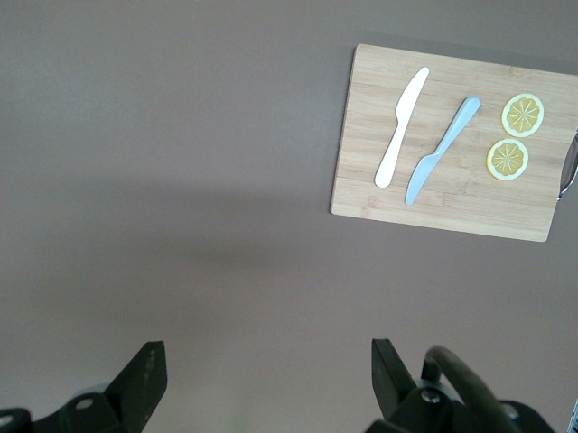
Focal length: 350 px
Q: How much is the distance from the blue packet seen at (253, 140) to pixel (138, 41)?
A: I don't see a blue packet.
